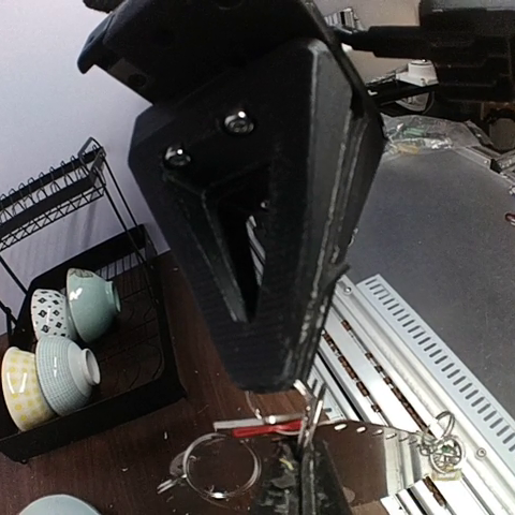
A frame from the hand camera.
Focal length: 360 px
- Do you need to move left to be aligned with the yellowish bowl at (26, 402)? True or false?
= True
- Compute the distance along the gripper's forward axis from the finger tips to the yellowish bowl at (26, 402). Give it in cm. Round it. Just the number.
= 17
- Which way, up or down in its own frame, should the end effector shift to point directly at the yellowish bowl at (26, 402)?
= down
